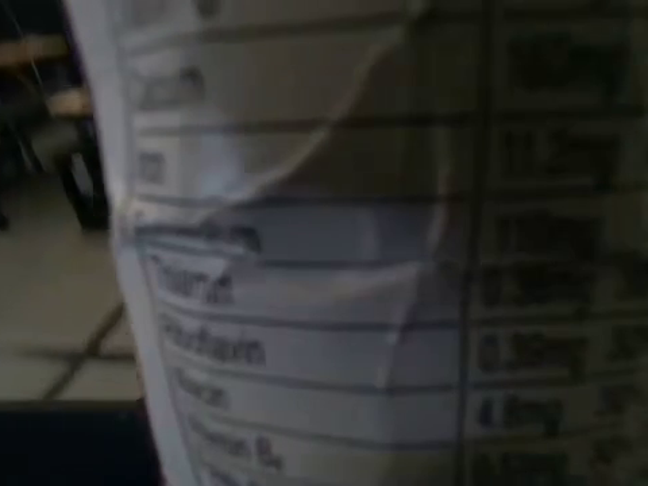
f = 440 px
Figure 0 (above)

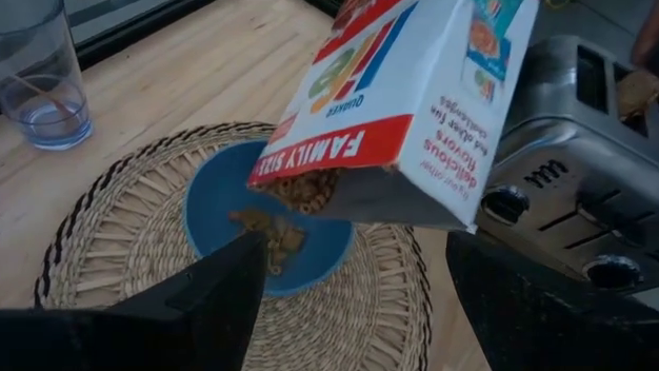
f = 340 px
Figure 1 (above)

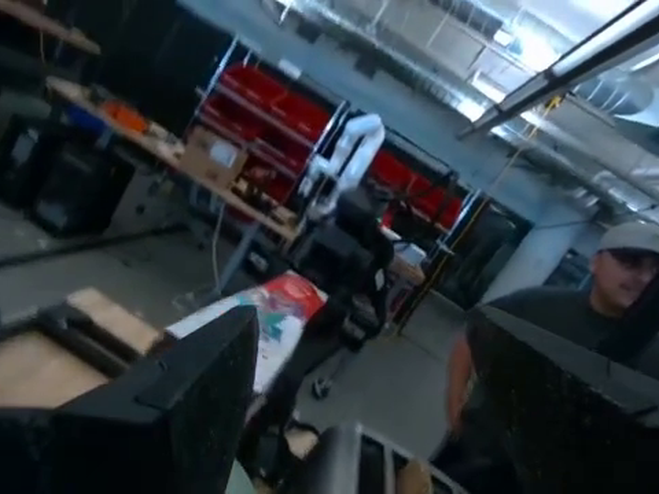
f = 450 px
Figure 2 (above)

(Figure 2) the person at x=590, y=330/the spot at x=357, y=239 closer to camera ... The spot at x=357, y=239.
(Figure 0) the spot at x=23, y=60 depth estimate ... 328 cm.
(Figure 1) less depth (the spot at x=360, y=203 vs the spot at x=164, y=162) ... The spot at x=360, y=203.
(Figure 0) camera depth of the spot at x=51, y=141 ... 360 cm.
